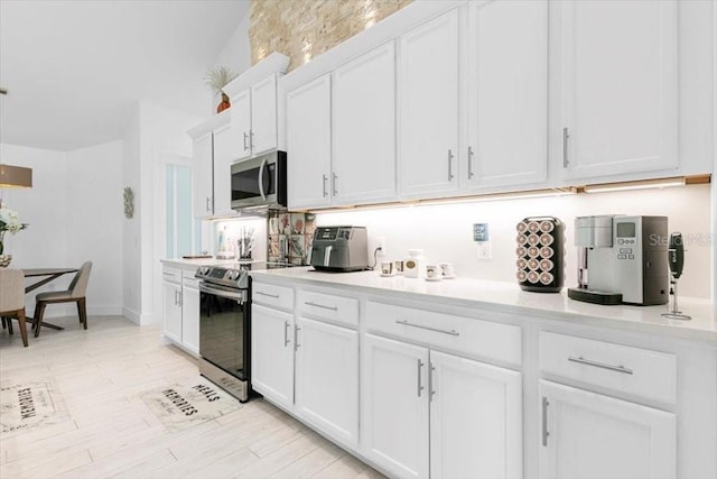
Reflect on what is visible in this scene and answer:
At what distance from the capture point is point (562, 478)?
4.07ft

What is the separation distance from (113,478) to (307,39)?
3310mm

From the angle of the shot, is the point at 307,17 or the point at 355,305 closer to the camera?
the point at 355,305

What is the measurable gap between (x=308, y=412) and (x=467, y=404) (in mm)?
1088

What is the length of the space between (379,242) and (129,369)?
107 inches

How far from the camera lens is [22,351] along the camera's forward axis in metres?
4.02

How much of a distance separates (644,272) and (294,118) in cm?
241

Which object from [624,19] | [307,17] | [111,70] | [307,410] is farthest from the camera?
[111,70]

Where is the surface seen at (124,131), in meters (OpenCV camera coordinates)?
(-3.62, -1.67, 5.75)

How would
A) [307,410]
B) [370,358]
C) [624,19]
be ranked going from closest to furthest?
[624,19], [370,358], [307,410]

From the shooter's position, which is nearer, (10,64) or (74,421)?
(74,421)

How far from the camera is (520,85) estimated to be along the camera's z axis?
1657mm

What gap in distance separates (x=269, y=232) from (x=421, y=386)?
2520 millimetres

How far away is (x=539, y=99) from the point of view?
160 cm

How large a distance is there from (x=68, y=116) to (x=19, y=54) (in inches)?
44.5

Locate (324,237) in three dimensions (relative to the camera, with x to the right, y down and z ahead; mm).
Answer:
(-247, -16, 2680)

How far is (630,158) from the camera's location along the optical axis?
1375 mm

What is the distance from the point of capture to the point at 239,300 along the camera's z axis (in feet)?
8.75

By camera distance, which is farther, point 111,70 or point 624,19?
point 111,70

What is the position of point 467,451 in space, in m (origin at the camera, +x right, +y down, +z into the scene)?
(0.43, 0.84, 1.47)

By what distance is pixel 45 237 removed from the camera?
5.88 meters

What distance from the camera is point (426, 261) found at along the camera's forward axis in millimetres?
2240

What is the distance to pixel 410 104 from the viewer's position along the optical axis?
2.11 meters
